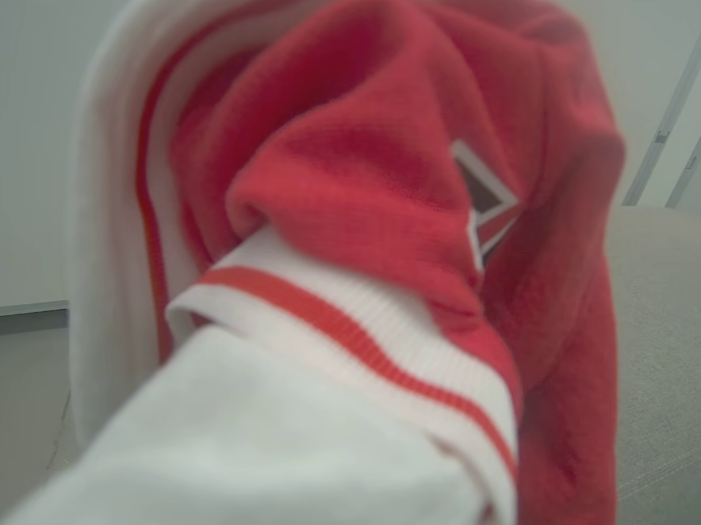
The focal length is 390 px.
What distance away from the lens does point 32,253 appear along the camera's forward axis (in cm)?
72.1

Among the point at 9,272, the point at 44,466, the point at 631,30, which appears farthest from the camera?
the point at 631,30

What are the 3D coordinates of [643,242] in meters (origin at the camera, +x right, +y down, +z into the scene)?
(0.386, -0.026, 0.487)

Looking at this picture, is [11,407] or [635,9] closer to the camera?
[11,407]

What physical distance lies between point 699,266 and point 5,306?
1120mm

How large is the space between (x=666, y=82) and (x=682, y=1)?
7.44 inches

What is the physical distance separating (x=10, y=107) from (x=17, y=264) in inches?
11.12

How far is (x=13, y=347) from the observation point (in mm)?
750

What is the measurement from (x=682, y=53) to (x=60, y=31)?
134.9 cm

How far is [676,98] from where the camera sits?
968mm

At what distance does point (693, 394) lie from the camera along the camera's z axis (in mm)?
287

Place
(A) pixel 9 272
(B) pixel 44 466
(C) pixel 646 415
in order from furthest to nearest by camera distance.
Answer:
(A) pixel 9 272 > (B) pixel 44 466 > (C) pixel 646 415

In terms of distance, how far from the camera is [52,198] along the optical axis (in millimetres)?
684

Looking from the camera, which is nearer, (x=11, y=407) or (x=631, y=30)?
(x=11, y=407)

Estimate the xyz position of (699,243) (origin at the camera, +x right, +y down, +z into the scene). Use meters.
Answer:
(0.483, -0.026, 0.503)

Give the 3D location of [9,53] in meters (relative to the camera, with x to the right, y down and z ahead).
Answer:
(-0.494, -0.303, 0.563)

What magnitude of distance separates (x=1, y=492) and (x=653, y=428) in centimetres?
74.8

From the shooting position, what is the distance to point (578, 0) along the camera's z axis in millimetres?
786

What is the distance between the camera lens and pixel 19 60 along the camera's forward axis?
22.51 inches

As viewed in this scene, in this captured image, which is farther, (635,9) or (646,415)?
(635,9)

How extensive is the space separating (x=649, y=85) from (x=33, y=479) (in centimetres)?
148.2

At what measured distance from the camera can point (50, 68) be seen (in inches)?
23.24

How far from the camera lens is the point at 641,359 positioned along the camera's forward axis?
0.30 metres
